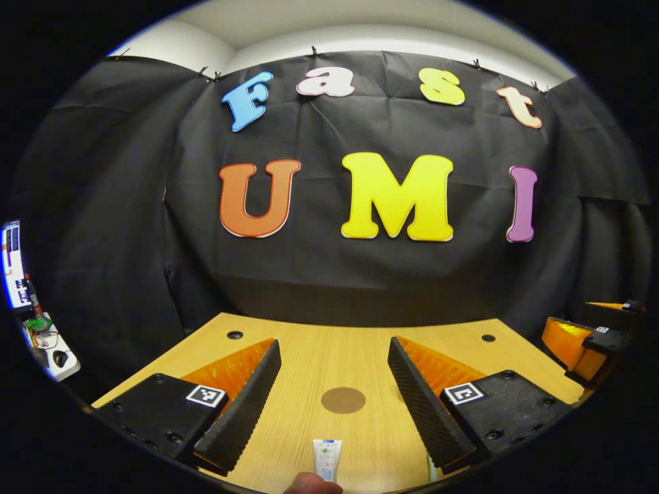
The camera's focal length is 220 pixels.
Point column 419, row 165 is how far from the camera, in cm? Around 57.1 centimetres.
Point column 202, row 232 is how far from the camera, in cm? Around 66.0 centimetres.
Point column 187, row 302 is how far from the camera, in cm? Around 69.3 centimetres.
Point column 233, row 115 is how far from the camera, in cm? Around 61.9 centimetres.
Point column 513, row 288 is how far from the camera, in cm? Around 56.7 centimetres.
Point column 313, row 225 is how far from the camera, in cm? Around 63.1 centimetres.
